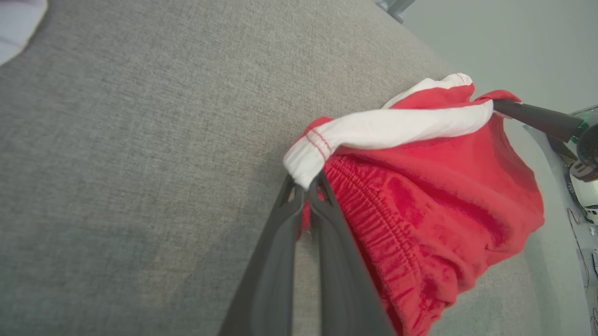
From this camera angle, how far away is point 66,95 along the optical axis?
8.2 centimetres

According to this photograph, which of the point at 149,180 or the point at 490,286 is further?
the point at 490,286

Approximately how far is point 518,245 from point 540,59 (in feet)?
2.803

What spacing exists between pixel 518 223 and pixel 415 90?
0.131 m

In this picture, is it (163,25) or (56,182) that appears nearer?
(56,182)

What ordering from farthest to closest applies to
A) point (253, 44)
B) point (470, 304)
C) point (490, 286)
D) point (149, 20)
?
point (490, 286) > point (470, 304) > point (253, 44) > point (149, 20)

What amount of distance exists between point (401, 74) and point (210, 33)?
164mm

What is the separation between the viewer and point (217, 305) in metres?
0.091

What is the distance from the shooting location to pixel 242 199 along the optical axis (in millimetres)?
105

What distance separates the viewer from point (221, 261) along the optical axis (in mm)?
95

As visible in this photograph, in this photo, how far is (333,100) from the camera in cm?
15.1

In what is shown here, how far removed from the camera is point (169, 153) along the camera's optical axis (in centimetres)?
9.5

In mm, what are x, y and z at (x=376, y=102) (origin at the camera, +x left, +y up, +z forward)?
(-60, 44, 173)

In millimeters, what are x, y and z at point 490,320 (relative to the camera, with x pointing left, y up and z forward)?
(-163, -136, 183)

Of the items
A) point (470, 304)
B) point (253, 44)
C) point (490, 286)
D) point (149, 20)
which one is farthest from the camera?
point (490, 286)

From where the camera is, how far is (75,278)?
0.236 ft

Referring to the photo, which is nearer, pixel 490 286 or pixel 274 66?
pixel 274 66

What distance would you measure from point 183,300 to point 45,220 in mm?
55

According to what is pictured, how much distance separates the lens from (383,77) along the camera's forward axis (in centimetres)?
18.9

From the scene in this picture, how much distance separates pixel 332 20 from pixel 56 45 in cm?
16.6

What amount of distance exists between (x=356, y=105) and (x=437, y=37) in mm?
642

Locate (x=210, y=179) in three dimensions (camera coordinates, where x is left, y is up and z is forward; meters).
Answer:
(0.039, -0.008, 0.101)

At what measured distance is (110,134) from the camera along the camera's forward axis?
0.284 feet
